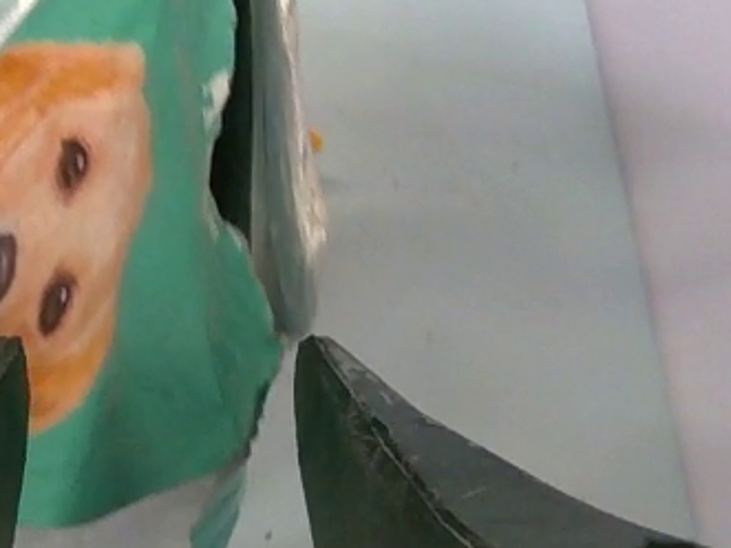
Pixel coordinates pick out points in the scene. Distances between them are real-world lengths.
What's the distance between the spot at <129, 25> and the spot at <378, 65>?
48.3 cm
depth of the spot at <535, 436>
68.3 cm
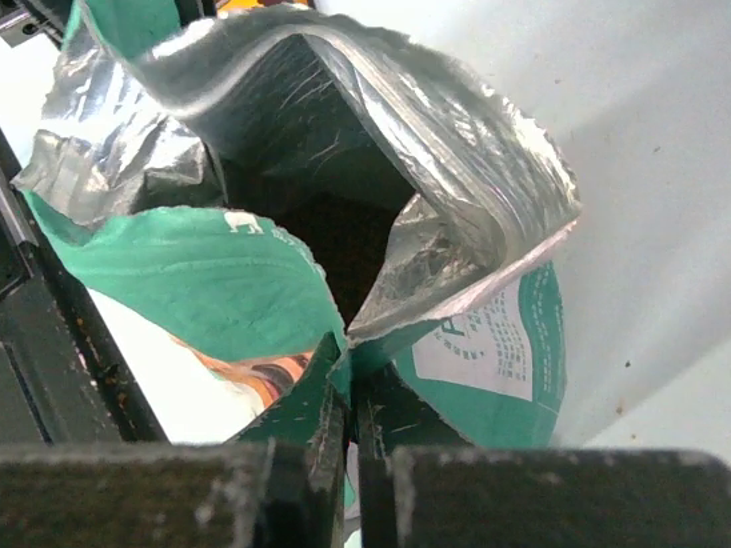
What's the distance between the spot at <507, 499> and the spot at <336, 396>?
6.8 cm
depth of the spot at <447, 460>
3.4 cm
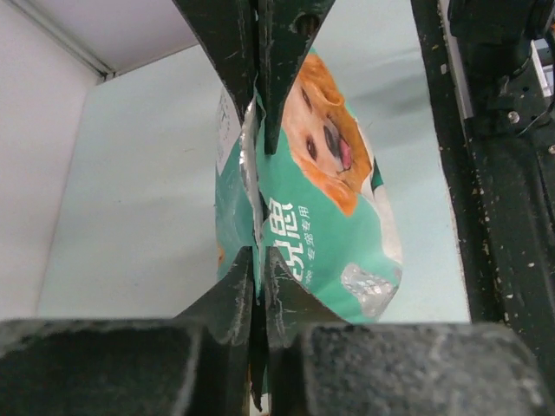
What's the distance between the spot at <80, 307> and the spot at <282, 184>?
58.5 cm
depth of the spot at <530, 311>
37.1 cm
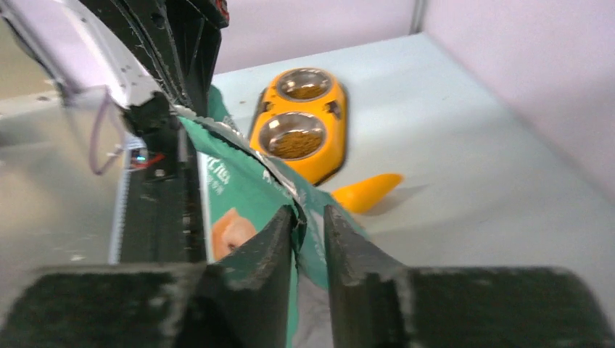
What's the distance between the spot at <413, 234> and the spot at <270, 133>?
34.5 cm
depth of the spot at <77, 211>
59.0 cm
